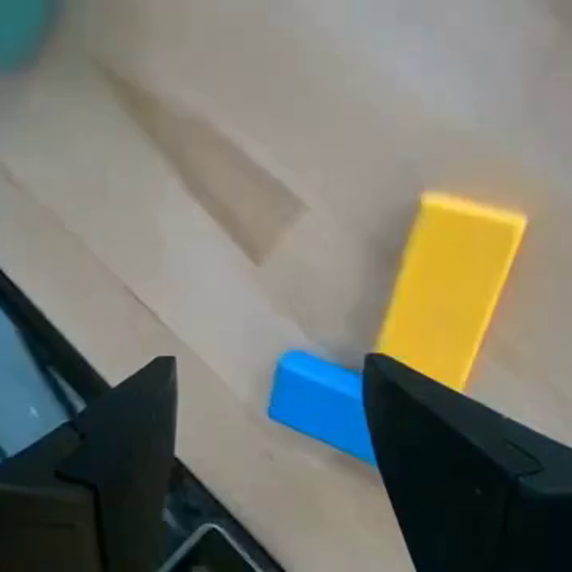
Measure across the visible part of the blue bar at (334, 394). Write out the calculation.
True size ≈ 2.7 cm
Endpoints: (315, 438), (346, 368)
Apparent size = sqrt((346 - 315)^2 + (438 - 368)^2) = 77 px
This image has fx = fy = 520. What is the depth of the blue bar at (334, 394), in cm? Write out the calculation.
Distance = focal length * true size / apparent size = 520 * 2.7 / 77 = 18.2 cm
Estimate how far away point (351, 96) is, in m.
0.164
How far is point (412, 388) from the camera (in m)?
0.087
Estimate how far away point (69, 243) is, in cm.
24.2
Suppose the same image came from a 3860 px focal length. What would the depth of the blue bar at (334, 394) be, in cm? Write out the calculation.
Distance = focal length * true size / apparent size = 3860 * 2.7 / 77 = 135.4 cm
